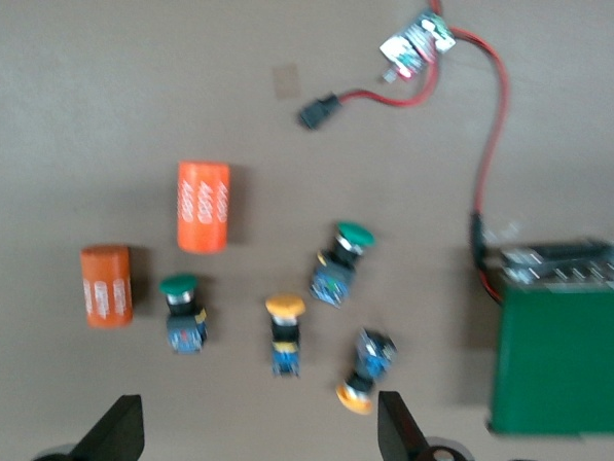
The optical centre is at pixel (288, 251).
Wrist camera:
With axes x right, y down, z forward, give the vector in centimeters that goes from the camera to the green-capped button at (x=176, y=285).
=> -11.4, 3.5, 40.6
In centimeters, how far is the orange cylinder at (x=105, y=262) from the fingertips along x, y and z, given camera axes x right, y down, z forward? Positive values mean it lies in that axis's positive direction from the fingertips.
=> -16.9, -5.1, 22.5
